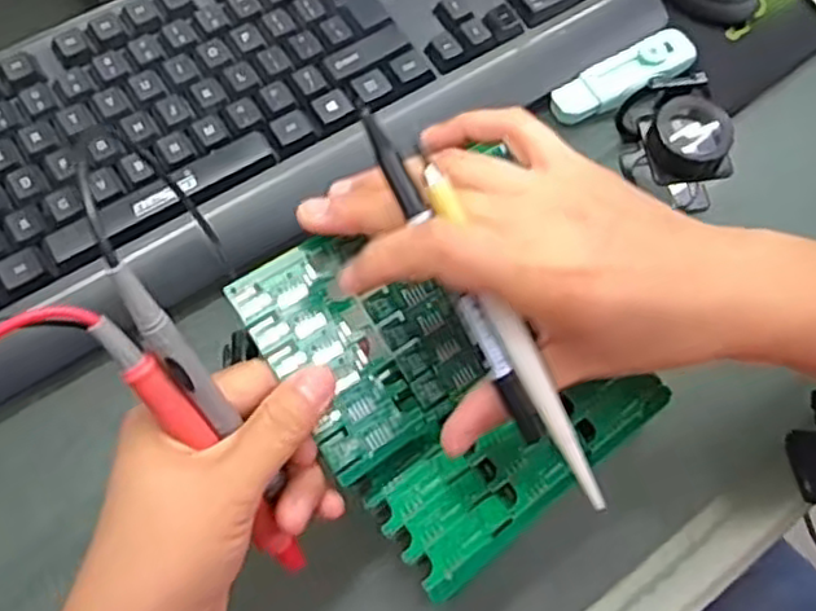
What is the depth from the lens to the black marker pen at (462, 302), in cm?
29.2
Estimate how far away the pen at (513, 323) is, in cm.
29.4
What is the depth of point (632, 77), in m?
0.459
